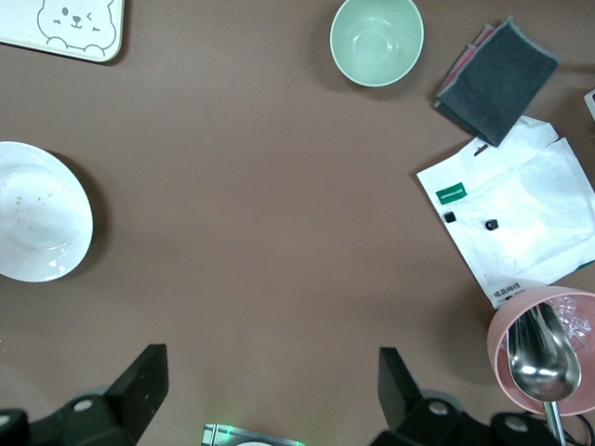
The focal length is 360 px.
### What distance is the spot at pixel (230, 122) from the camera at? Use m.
0.543 metres

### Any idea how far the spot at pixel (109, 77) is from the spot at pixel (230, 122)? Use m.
0.192 metres

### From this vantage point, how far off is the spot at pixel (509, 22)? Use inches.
19.2 inches

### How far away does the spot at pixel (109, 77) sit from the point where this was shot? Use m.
0.535 metres

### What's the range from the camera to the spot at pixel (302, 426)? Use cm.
65.5 centimetres

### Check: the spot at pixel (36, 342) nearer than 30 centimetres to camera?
no

